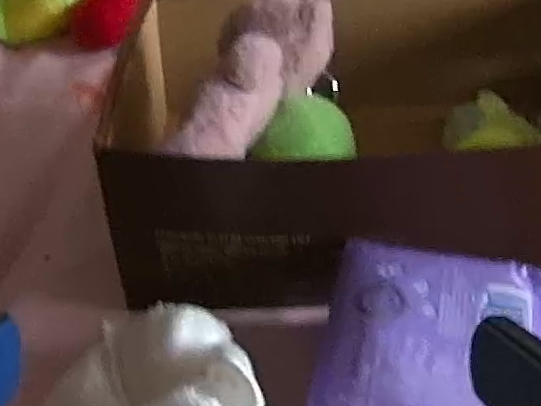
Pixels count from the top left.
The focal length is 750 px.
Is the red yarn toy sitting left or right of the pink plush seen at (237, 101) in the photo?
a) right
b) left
b
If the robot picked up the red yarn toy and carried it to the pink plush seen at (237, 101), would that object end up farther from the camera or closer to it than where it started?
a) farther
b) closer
b
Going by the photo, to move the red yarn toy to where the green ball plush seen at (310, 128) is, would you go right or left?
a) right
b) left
a
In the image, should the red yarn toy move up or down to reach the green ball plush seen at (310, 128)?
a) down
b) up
a
